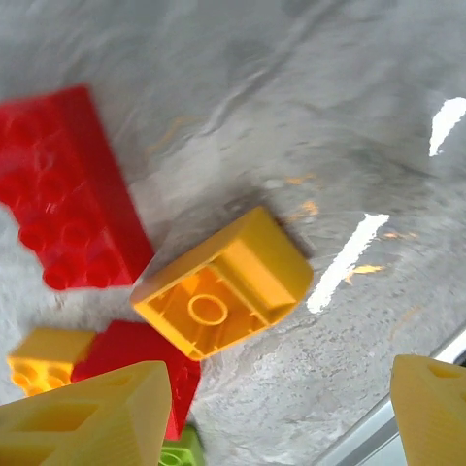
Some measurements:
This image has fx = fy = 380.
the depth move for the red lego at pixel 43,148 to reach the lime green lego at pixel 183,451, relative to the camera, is farther
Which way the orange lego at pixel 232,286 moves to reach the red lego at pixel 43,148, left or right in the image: left.
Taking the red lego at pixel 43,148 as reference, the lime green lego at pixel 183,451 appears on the right side in the photo.
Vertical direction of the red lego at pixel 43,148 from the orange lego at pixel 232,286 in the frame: up
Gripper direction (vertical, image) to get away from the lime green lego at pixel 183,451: up.
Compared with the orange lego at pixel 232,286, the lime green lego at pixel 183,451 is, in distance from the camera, farther.
